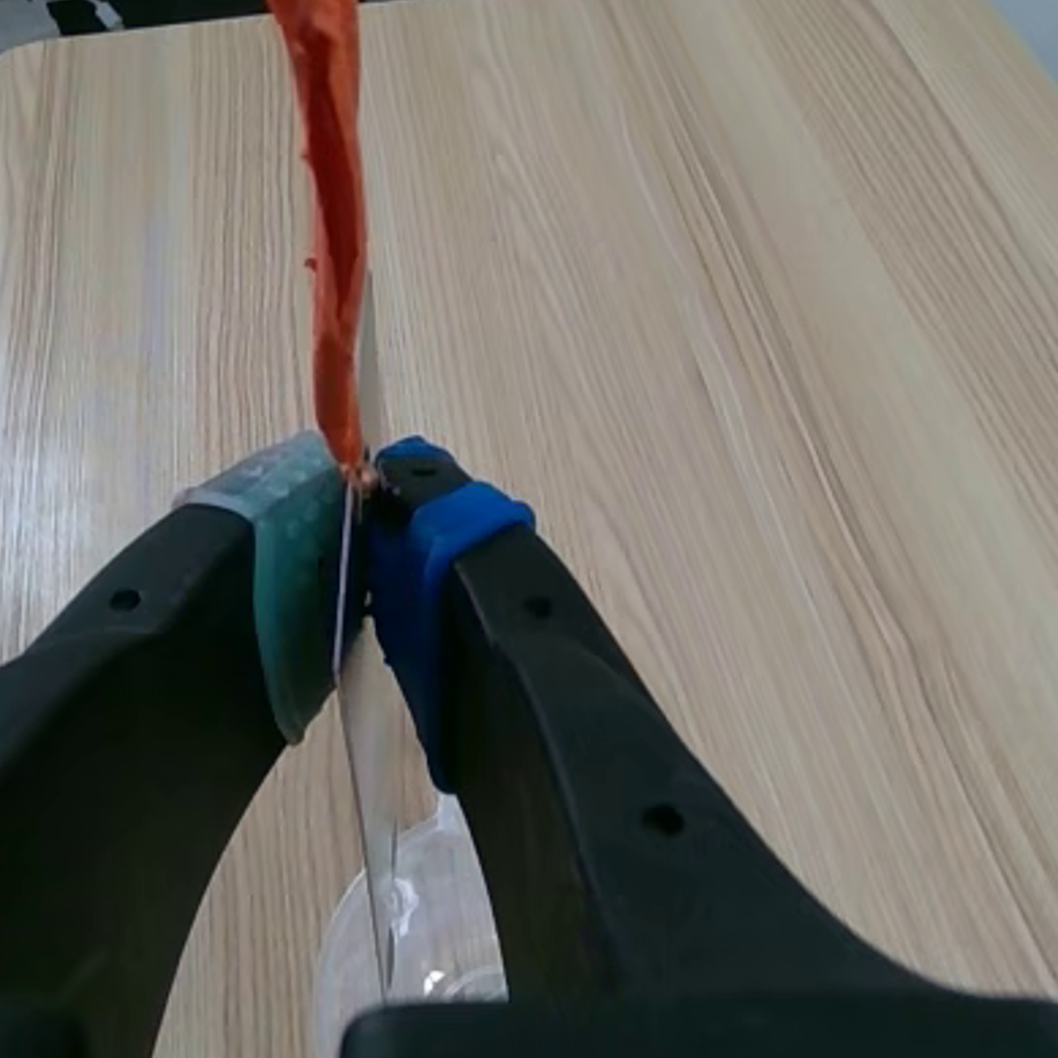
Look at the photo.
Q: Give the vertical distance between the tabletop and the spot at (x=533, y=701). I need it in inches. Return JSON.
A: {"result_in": 11.9}
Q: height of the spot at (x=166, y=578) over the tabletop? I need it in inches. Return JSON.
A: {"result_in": 11.6}
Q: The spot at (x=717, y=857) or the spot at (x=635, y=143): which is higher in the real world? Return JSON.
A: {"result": "spot at (x=717, y=857)"}
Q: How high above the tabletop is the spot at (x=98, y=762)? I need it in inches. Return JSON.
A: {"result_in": 11.8}
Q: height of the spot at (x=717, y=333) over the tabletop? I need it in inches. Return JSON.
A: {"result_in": 0.0}
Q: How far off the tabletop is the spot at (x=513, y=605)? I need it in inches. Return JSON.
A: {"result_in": 11.6}
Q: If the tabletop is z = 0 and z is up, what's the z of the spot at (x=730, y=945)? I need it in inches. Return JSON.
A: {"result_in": 12.4}
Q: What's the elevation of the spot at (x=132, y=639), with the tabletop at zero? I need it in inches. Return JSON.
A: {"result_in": 11.8}
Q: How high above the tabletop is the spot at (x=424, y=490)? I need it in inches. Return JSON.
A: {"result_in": 11.2}
